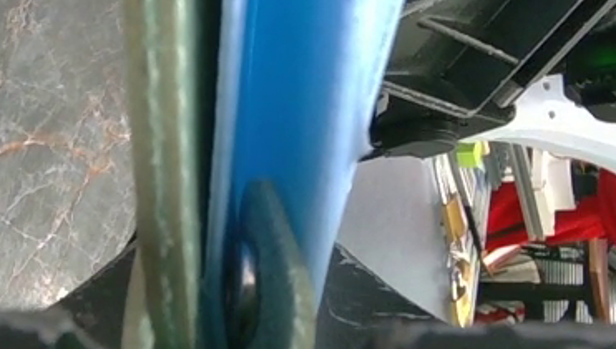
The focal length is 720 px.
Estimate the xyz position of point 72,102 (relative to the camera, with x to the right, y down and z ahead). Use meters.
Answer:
(-0.107, -0.033, 0.317)

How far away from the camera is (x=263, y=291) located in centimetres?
7.3

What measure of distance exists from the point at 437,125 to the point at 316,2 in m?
0.356

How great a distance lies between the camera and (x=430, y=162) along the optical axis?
2.844 ft

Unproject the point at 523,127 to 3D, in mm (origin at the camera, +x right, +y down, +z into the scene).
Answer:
(134, -31, 460)

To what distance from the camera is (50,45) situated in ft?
1.002

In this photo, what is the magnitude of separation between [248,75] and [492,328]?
43 mm

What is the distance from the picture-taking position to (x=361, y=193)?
64.6 cm

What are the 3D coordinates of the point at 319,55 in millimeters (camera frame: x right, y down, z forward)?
(1, -12, 70)

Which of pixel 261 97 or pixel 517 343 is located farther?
pixel 261 97

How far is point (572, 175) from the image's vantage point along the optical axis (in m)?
1.511

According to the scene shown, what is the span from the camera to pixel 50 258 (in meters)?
0.303

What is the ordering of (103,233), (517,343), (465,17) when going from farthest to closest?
(103,233)
(465,17)
(517,343)

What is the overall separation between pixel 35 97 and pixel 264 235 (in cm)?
25.1

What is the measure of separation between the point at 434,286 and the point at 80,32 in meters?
0.593

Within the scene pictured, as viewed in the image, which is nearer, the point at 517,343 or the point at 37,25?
the point at 517,343

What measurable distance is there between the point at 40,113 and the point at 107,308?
9.54 inches

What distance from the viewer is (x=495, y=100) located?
251mm

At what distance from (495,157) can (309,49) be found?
3.700 feet

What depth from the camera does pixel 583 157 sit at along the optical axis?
505mm

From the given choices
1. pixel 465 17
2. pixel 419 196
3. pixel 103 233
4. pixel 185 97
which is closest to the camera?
pixel 185 97

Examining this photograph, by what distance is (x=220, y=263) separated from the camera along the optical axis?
0.248 feet

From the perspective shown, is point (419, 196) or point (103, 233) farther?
point (419, 196)
